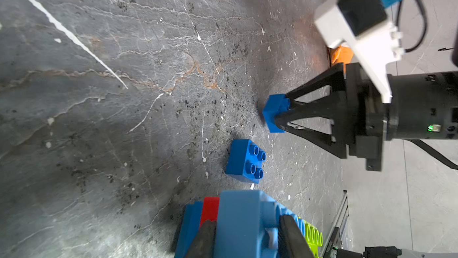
the red block side relative to gripper (left/right) = left
remaining stroke from the gripper tips to the red block = 2.9 centimeters
